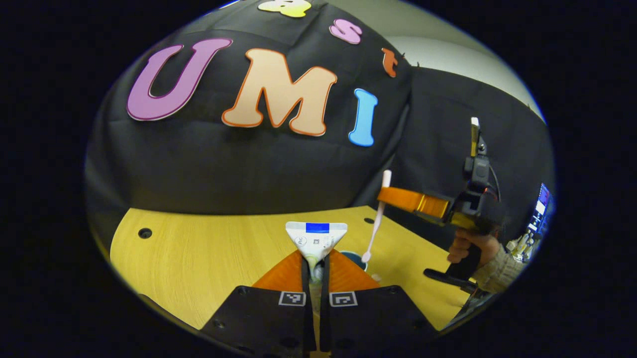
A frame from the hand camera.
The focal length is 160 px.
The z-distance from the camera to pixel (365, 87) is 21.8 inches.
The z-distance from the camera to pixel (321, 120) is 20.3 inches.
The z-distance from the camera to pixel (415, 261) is 16.3 inches.
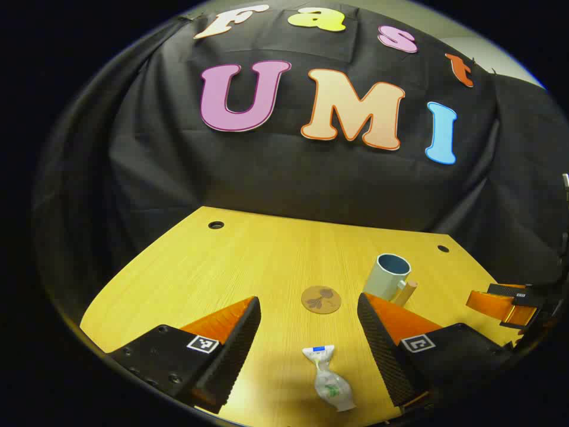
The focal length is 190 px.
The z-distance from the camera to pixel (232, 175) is 26.0 inches.
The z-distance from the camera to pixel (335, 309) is 12.0 inches.
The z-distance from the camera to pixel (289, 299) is 13.1 inches.
